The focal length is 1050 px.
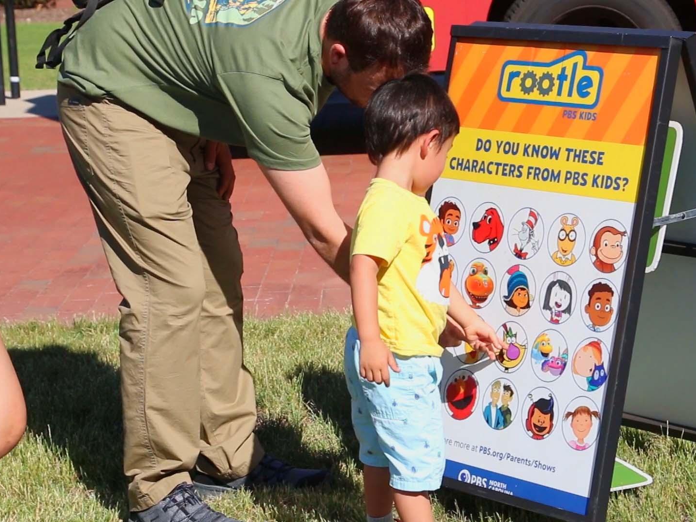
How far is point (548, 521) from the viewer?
3.18 meters

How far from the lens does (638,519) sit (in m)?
3.13

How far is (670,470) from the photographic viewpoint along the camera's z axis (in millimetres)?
3409

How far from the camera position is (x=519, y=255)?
3074 millimetres

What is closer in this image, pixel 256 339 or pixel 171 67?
pixel 171 67

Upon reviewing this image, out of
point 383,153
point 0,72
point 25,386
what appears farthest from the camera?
point 0,72

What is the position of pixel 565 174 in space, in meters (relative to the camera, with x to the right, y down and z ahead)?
(0.62, -0.25, 2.98)

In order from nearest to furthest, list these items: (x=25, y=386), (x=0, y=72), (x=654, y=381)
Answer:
(x=654, y=381), (x=25, y=386), (x=0, y=72)

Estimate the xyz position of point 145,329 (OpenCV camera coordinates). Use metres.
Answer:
(-0.59, 0.20, 3.04)

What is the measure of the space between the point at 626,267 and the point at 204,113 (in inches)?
49.0

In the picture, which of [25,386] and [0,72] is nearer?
[25,386]

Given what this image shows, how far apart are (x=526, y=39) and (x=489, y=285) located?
0.73 meters

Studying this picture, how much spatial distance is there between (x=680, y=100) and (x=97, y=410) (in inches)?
97.8

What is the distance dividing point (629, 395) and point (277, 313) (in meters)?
2.13

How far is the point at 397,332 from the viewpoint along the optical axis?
104 inches

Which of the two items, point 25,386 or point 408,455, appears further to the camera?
point 25,386

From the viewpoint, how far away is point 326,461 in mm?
3683

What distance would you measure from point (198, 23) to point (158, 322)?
34.0 inches

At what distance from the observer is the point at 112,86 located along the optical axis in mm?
2920

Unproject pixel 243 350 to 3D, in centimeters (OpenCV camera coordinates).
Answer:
(-41, 35, 411)

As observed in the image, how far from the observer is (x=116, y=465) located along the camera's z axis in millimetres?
3707

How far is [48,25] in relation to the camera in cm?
2107

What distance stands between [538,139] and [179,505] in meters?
1.53
